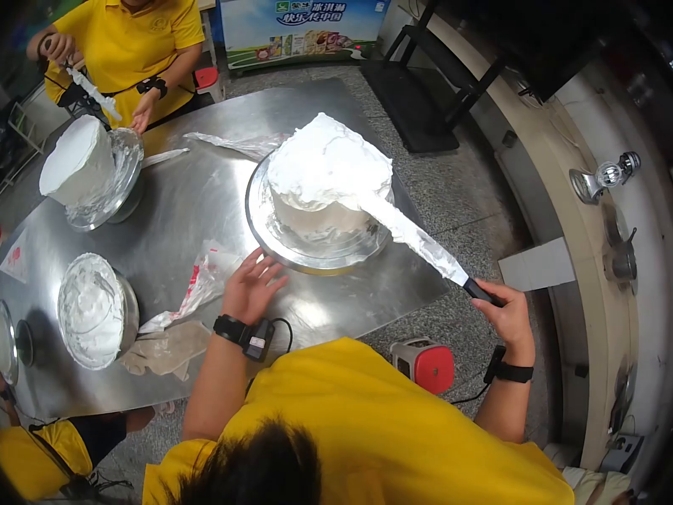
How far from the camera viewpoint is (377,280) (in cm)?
60.1

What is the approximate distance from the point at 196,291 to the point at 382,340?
107.3cm

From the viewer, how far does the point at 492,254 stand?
60.11 inches

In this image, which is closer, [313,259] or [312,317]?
[313,259]

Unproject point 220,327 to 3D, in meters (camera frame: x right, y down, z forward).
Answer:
(-0.184, 0.118, 0.370)

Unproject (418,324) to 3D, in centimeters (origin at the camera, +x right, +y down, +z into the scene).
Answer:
(45.7, 40.3, 135.6)

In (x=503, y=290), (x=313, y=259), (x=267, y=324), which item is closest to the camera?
(x=503, y=290)

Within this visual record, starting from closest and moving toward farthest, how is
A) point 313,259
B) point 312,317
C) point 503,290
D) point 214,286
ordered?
point 503,290 < point 313,259 < point 214,286 < point 312,317

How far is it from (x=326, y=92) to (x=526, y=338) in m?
0.829

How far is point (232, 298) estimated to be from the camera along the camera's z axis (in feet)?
1.239

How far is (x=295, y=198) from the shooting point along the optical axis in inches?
13.95

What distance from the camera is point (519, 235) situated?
5.350 feet

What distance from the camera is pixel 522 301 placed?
0.991 ft

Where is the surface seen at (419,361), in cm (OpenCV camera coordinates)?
(37.9, 49.7, 106.1)

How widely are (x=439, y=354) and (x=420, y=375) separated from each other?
0.441ft

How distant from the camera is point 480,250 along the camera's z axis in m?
1.531

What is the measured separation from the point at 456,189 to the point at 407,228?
1.490m

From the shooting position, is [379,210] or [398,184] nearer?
[379,210]

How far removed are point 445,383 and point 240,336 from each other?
42.43 inches

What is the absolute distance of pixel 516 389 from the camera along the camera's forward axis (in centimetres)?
26.7

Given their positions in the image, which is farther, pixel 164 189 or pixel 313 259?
pixel 164 189

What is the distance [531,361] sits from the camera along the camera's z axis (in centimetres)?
28.7

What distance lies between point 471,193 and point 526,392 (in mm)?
1619
